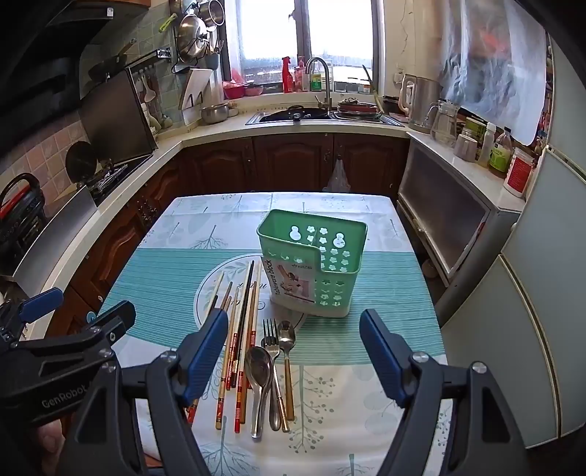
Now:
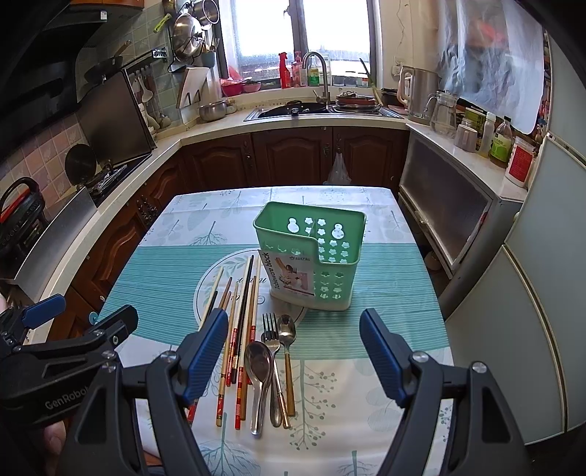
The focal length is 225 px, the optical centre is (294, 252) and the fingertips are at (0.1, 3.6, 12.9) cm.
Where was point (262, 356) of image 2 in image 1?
[262, 361]
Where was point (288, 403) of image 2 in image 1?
[287, 407]
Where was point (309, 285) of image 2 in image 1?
[310, 292]
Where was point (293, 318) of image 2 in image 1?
[293, 324]
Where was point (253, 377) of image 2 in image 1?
[253, 381]
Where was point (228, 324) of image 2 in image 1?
[229, 329]
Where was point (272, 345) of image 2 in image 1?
[272, 350]
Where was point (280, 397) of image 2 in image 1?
[279, 401]
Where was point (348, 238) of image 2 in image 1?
[349, 247]
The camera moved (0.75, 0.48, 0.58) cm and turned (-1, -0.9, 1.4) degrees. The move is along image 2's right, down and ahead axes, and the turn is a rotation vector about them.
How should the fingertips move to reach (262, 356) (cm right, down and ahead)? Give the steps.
Same point in image 1: (262, 361)
Lens distortion: small
Without the rotation = (262, 361) rotated by (1, 0.9, -1.4) degrees = (268, 357)
Shift in x = 268 − 262 = 6 px, too small to triangulate
Depth ≈ 26.6 cm
Right of the camera ≈ -4.0 cm
Down from the camera ≈ 13.5 cm
From the fingertips = (right, down, depth) − fingertips = (-4.0, 13.5, 26.6) − (0.1, 3.6, 12.9) = (-4.1, 9.9, 13.7) cm
Between the fingers? no
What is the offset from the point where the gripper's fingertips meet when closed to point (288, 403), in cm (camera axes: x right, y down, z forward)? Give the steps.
Same point in image 1: (287, 407)
Lens distortion: too large to triangulate
Depth ≈ 23.4 cm
Right of the camera ≈ -0.8 cm
Down from the camera ≈ 18.9 cm
From the fingertips = (right, down, depth) − fingertips = (-0.8, 18.9, 23.4) − (0.1, 3.6, 12.9) = (-0.9, 15.3, 10.5) cm
Between the fingers? no
